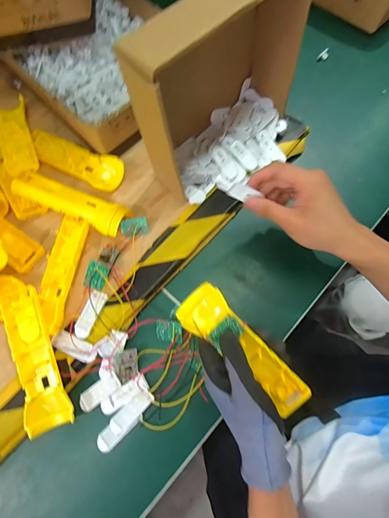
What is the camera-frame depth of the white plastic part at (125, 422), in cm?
34.5
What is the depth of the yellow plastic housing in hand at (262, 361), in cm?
32.4
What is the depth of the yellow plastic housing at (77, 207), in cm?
41.2
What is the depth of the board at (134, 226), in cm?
41.1
